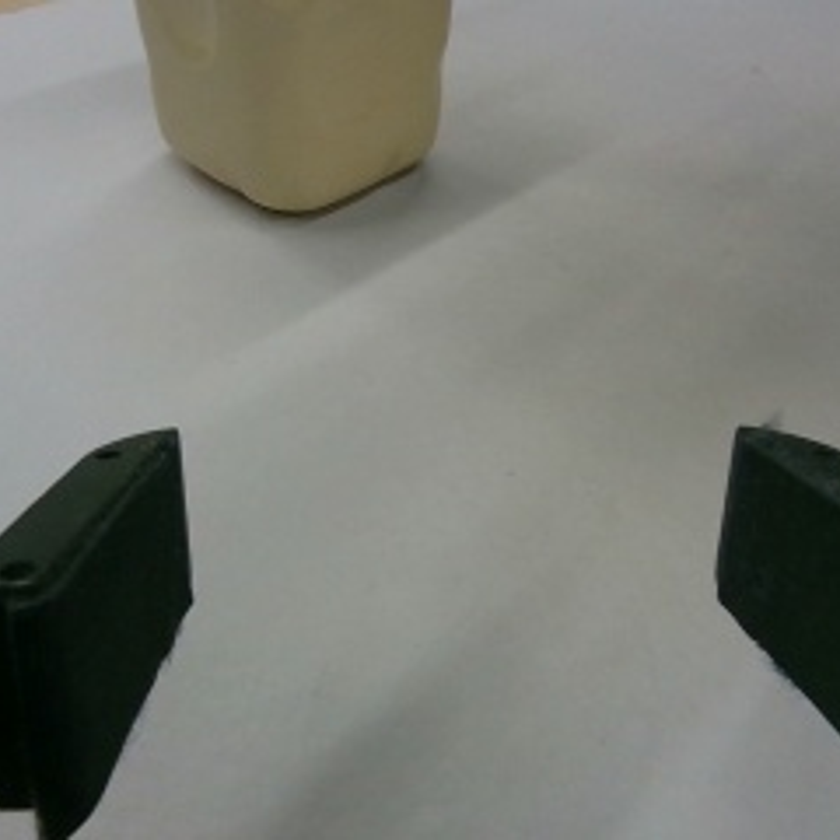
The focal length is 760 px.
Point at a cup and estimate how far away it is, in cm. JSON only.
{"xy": [299, 89], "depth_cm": 22.1}
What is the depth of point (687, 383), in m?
0.22
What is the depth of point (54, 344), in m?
0.21
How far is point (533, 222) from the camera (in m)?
0.27
